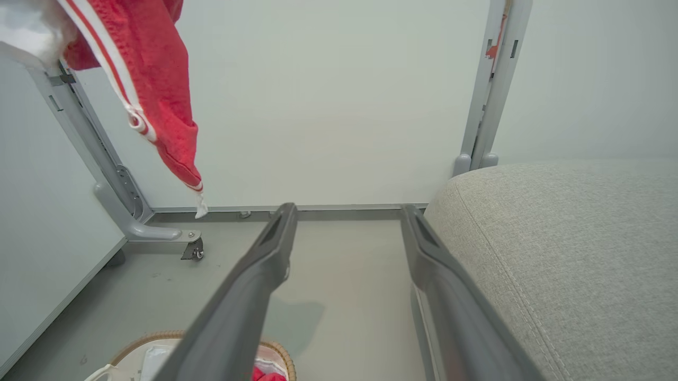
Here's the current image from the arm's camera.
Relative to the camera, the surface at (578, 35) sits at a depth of 502mm.
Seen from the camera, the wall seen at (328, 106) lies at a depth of 616mm.
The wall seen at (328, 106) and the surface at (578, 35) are 540mm apart.
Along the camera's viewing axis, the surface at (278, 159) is 703mm out.
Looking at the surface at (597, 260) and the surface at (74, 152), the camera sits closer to the surface at (597, 260).
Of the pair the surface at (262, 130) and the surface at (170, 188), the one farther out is the surface at (170, 188).
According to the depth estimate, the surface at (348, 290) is 620mm from the camera.
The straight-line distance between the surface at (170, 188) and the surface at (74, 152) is 241mm.
